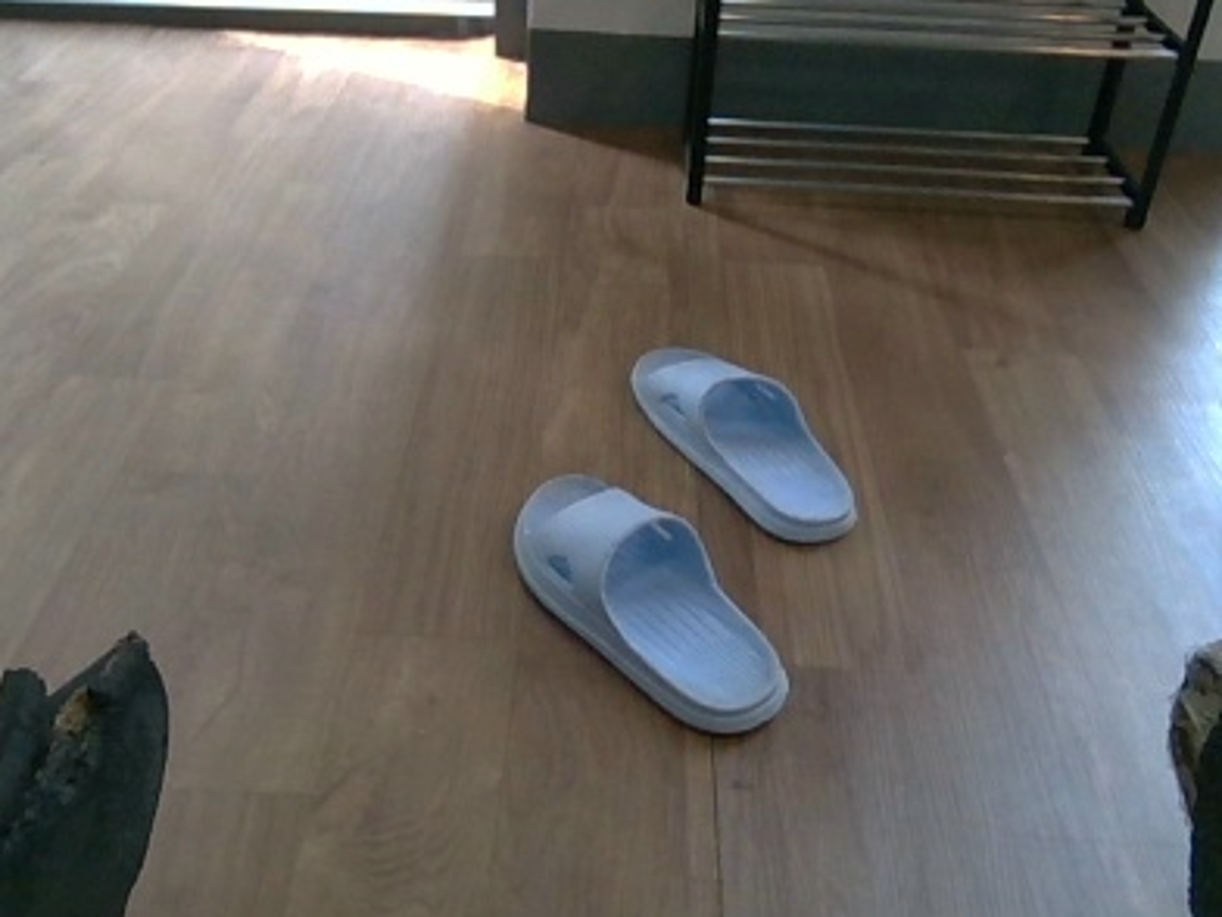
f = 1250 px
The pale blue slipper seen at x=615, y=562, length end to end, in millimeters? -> 218 millimeters
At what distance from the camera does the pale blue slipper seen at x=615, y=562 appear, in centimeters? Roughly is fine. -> 77 centimeters
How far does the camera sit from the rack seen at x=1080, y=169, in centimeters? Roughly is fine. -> 148 centimeters
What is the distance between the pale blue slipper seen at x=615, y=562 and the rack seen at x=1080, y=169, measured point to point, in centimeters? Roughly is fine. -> 100 centimeters
